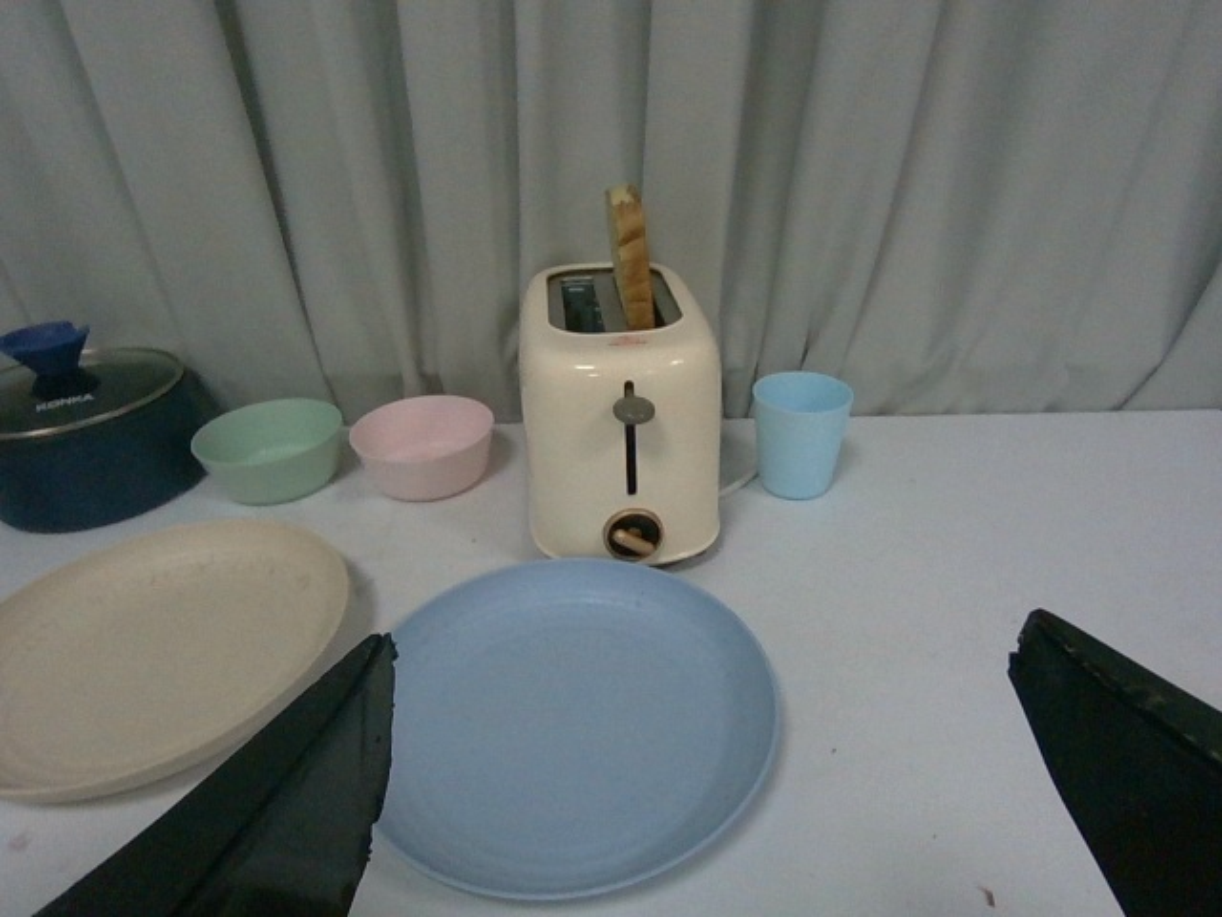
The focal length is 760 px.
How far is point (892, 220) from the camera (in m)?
0.62
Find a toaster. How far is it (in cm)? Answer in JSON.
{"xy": [621, 405], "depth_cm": 44.7}
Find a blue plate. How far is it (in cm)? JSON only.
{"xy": [587, 711], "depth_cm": 41.7}
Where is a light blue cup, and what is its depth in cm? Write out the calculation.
Location: (808, 447)
Opposite edges: (802, 371), (802, 497)
Apparent size = 497 − 371 = 126 px
Real size ≈ 10.6 cm
Depth = focal length × real size / apparent size = 760 × 10.6 / 126 = 63.9 cm
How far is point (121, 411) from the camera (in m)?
0.57
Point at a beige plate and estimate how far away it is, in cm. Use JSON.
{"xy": [159, 648], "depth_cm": 47.0}
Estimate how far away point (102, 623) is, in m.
0.49
